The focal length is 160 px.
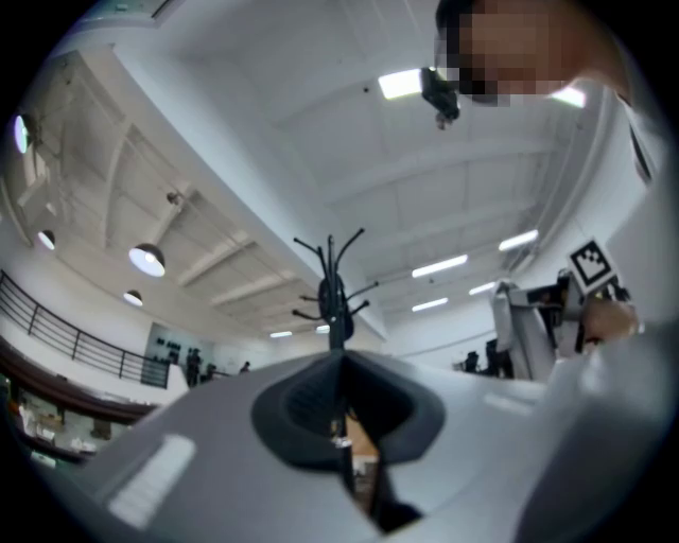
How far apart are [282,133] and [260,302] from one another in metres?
4.949

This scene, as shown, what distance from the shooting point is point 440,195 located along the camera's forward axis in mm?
2589

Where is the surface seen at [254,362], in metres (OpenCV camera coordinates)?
(-3.724, 3.918, 5.891)

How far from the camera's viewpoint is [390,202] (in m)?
2.724

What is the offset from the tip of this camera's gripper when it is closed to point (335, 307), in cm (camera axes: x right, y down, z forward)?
(-2.3, 6.4, 41.2)

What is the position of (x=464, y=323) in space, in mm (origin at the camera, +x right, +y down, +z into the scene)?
(4524, 1908, 4829)

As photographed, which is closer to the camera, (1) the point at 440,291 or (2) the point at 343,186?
(2) the point at 343,186

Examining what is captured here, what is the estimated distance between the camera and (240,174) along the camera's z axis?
3.056ft

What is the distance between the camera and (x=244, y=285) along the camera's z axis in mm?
4573

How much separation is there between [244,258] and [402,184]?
3794 millimetres

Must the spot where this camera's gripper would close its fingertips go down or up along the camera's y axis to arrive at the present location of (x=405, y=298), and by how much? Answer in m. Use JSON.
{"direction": "down", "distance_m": 0.912}

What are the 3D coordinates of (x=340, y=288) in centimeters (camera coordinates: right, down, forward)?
(-0.1, 6.3, 58.4)

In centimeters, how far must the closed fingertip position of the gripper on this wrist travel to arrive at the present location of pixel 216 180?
116.9

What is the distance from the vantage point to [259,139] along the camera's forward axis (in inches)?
49.06

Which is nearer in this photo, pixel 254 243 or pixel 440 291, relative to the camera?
pixel 254 243

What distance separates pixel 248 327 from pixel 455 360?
326.41 inches

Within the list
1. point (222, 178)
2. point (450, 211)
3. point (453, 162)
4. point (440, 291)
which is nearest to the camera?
point (222, 178)

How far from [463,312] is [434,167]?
208.99 inches

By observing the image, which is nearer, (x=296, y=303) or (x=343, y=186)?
(x=343, y=186)

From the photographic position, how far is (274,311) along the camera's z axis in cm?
550.0

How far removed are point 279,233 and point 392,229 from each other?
2662mm

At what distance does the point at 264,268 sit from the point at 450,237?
15.750 ft

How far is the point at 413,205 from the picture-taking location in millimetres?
2785

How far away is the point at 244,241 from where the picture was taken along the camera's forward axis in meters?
3.095

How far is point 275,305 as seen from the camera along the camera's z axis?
17.704 feet

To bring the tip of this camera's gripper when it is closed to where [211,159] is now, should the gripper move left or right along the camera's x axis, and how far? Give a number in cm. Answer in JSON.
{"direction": "left", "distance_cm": 78.8}

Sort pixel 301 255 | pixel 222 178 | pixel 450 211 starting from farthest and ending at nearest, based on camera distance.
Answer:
pixel 450 211
pixel 301 255
pixel 222 178
